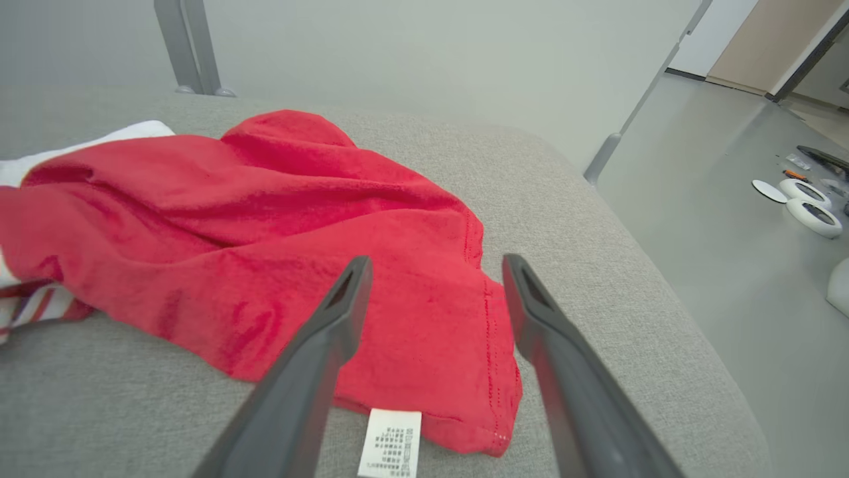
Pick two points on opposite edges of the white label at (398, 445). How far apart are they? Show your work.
Real size ~ 2.5 cm
Endpoints: (364, 442), (419, 447)
Apparent size = sqrt((419 - 364)**2 + (447 - 442)**2) = 55 px
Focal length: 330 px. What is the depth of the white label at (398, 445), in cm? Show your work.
Distance = focal length * real size / apparent size = 330 * 2.5 / 55 = 15.0 cm
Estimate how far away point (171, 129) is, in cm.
30.0
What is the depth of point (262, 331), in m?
0.179
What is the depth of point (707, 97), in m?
2.686
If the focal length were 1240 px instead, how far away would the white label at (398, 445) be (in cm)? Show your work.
Distance = focal length * real size / apparent size = 1240 * 2.5 / 55 = 56.4 cm
